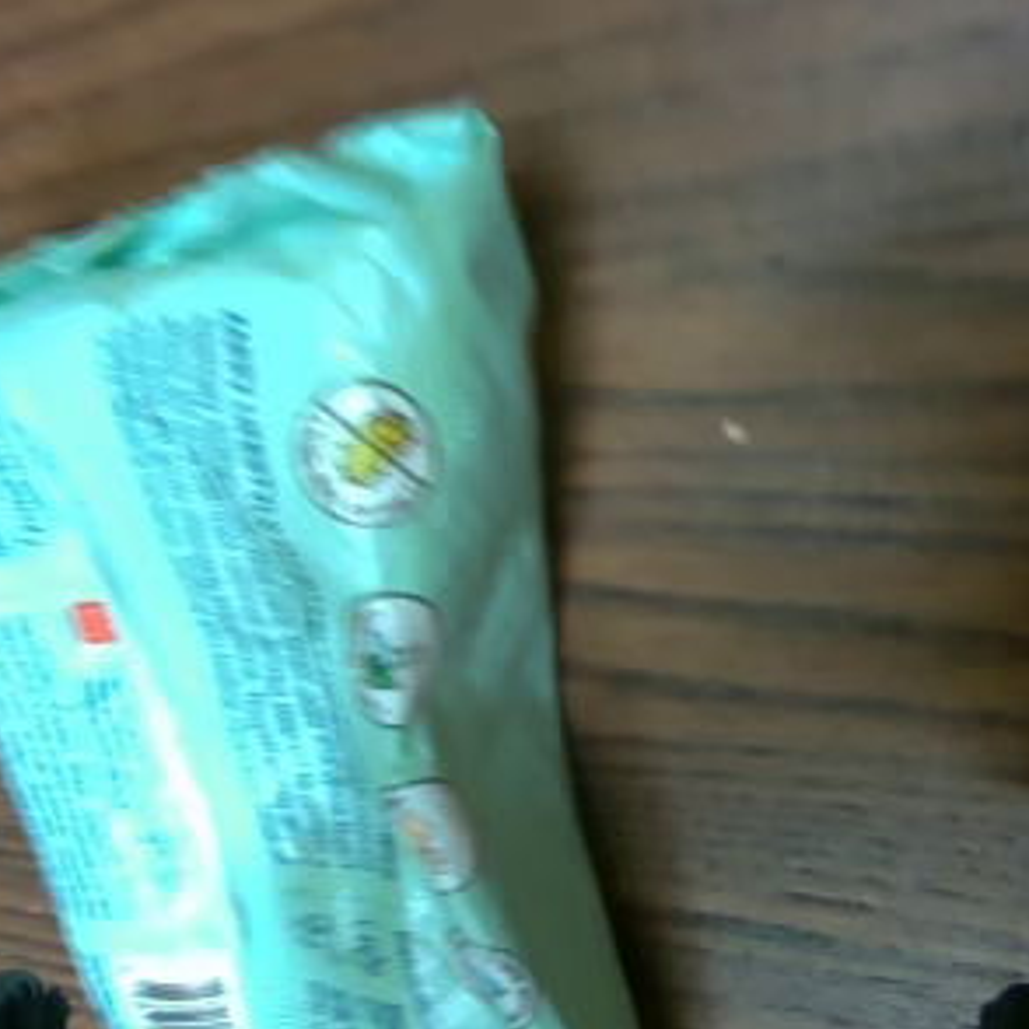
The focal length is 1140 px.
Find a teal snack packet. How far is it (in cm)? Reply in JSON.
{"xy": [222, 411], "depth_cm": 10.5}
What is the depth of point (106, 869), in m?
0.128
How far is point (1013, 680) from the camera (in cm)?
11.5
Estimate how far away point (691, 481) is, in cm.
12.3
